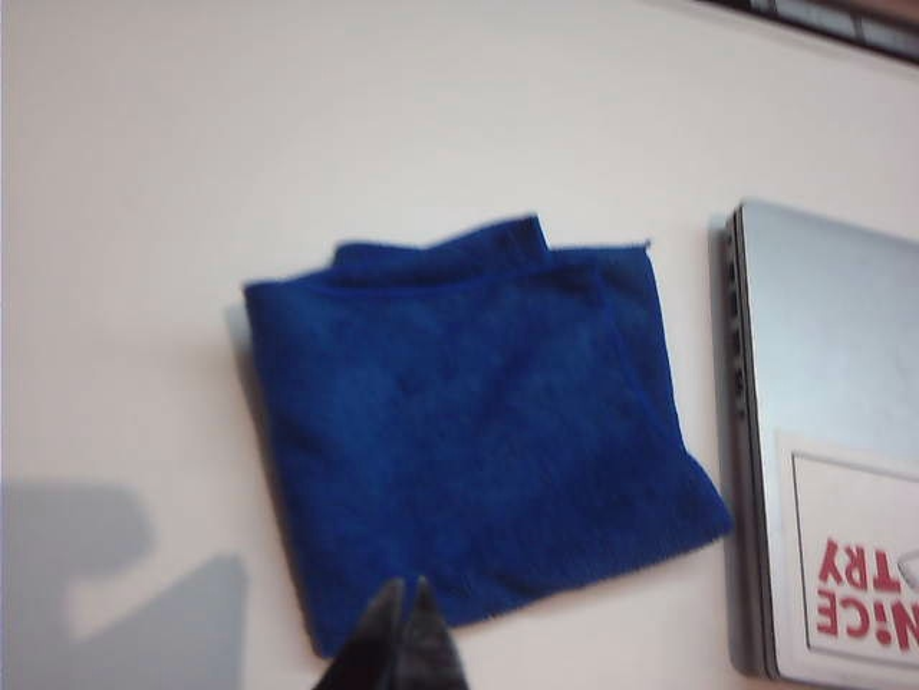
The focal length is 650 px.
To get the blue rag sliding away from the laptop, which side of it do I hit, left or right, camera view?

right

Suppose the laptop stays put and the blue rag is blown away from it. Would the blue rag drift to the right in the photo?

no

